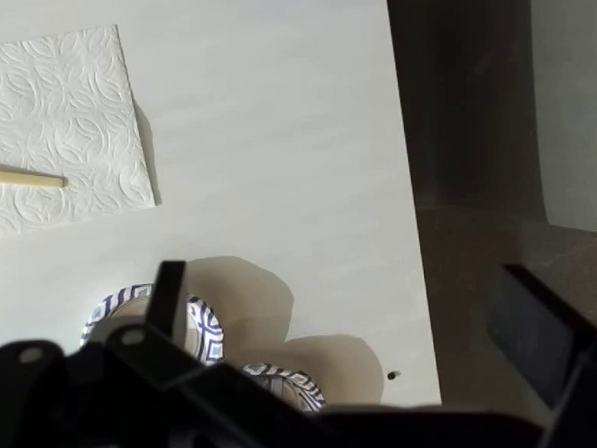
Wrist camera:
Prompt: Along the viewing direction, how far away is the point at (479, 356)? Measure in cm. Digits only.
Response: 165.7

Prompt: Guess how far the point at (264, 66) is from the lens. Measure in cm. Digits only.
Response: 56.6

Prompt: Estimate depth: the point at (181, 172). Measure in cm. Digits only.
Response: 57.0

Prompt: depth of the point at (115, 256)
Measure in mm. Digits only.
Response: 573

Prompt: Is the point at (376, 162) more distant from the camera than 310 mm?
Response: yes

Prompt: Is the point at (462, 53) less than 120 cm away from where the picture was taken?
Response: yes

